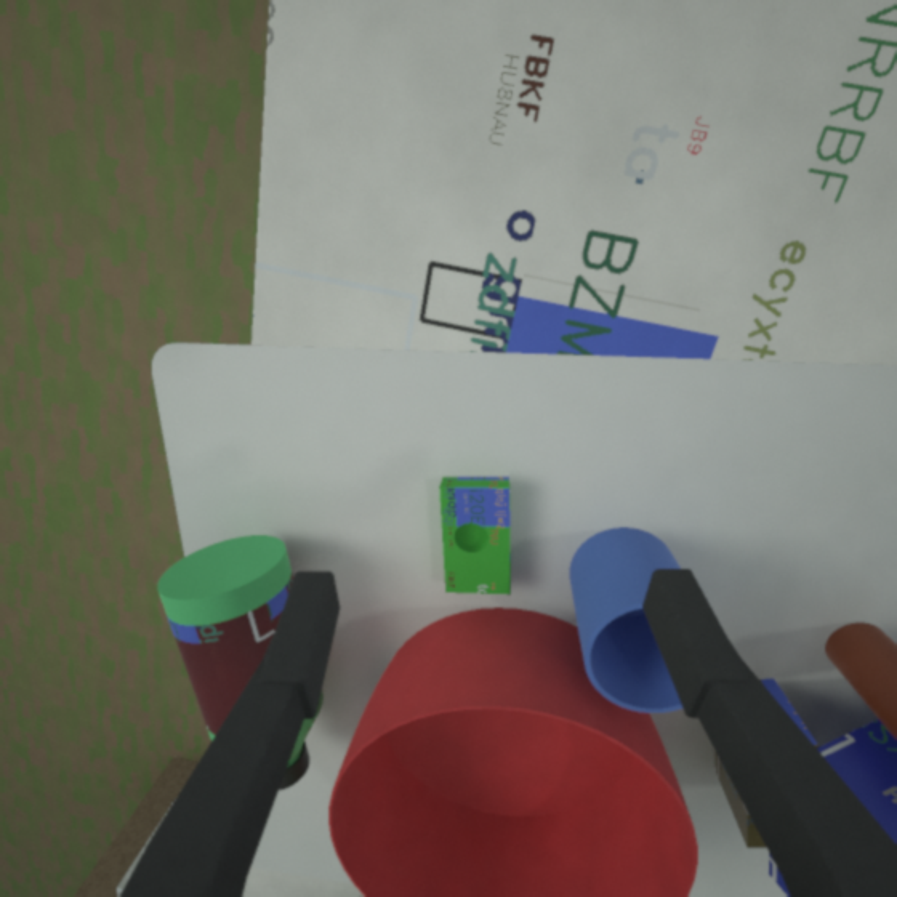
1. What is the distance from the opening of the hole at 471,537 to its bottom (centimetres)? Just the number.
0.8
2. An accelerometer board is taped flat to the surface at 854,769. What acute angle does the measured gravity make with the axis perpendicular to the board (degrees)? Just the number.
90
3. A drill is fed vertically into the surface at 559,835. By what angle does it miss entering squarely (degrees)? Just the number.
82
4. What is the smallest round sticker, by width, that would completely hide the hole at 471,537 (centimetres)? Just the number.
1.8
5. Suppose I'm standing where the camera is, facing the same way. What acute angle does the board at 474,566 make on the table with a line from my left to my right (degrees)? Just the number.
87
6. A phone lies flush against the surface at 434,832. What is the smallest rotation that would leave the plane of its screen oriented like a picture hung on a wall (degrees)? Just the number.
7
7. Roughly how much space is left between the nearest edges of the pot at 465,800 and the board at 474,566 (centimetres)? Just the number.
1.6
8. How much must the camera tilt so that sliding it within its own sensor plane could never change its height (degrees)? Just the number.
20
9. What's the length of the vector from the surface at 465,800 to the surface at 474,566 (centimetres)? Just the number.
19.3
